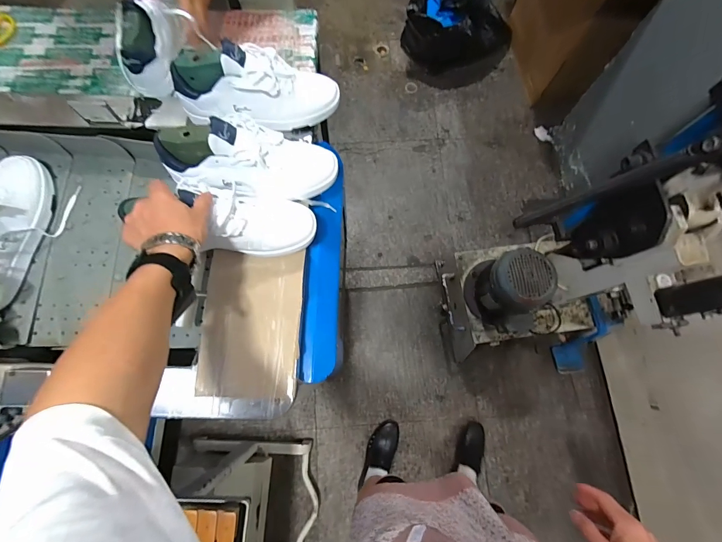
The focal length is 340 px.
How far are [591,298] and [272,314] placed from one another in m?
1.026

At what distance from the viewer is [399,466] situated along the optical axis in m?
1.205

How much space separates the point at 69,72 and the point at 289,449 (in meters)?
1.193

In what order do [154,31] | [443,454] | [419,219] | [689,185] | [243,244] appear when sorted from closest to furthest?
[243,244] → [689,185] → [154,31] → [443,454] → [419,219]

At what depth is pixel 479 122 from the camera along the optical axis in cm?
160.1

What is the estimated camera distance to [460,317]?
1194mm

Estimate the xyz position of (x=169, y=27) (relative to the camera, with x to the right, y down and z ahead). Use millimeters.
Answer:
(-411, -522, 728)

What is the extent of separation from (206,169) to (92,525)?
0.484m

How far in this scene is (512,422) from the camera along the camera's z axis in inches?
48.87

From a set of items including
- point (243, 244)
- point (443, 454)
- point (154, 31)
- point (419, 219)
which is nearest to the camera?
point (243, 244)

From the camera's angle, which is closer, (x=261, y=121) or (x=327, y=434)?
(x=261, y=121)

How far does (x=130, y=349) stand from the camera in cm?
28.9

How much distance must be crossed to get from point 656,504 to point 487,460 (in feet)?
1.628

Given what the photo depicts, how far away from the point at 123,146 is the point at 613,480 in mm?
1736

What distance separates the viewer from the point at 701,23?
0.889m

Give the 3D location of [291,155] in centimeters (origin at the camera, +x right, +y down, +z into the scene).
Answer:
(-12.0, -19.8, 58.1)

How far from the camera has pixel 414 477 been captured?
1194 millimetres

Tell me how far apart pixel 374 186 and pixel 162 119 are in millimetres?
944

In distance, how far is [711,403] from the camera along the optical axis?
36.32 inches

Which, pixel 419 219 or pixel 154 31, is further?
pixel 419 219

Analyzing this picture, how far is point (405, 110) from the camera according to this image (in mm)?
1584

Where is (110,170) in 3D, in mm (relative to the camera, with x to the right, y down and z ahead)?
(-505, -202, 685)

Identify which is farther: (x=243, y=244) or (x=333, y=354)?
(x=333, y=354)
